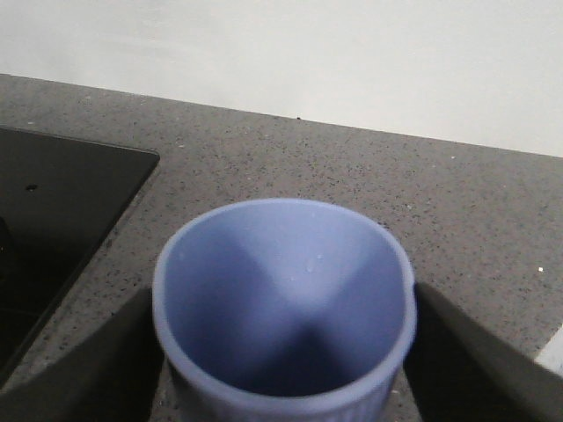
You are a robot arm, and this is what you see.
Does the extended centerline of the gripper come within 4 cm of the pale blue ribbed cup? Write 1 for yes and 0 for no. 1
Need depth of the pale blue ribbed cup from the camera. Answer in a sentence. Relative to the camera, the pale blue ribbed cup sits at a depth of 15.9 cm.
